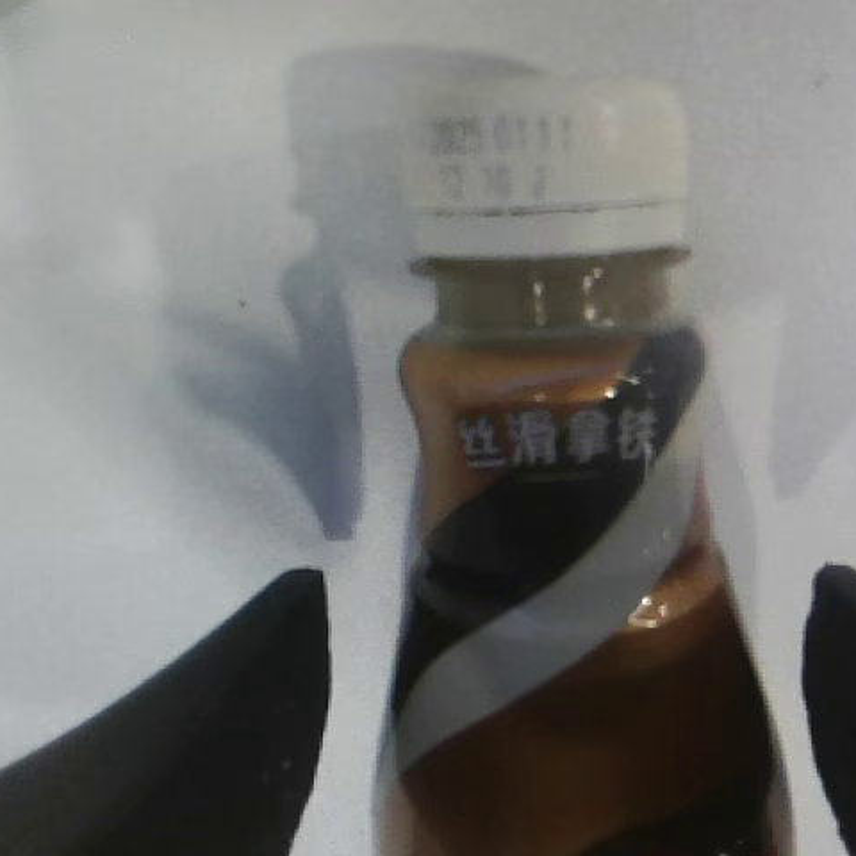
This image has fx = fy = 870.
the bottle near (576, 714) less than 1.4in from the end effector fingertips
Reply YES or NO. YES
